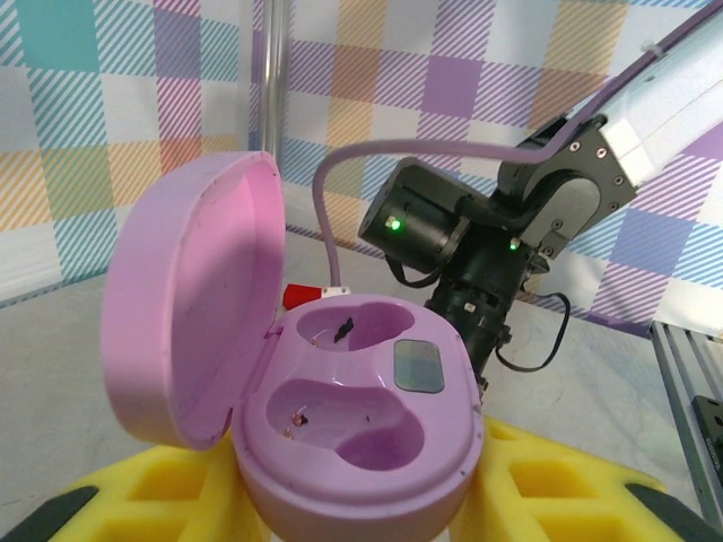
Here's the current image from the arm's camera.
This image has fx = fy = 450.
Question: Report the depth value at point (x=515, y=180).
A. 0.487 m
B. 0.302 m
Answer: B

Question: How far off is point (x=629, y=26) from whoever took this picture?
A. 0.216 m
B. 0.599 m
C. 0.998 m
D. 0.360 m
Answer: B

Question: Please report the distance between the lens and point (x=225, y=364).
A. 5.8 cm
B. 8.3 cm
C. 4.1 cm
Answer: B

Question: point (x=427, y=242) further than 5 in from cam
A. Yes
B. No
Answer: A

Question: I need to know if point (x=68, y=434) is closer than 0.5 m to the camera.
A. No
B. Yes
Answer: B

